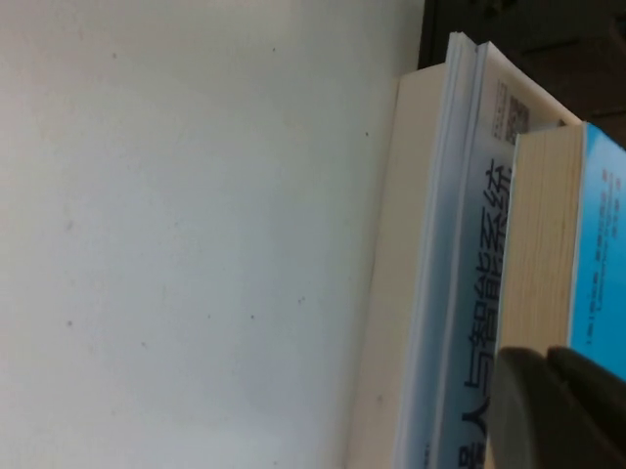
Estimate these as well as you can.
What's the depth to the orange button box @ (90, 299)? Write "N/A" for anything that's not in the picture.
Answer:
N/A
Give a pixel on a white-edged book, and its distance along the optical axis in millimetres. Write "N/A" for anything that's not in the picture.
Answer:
(430, 294), 233 mm
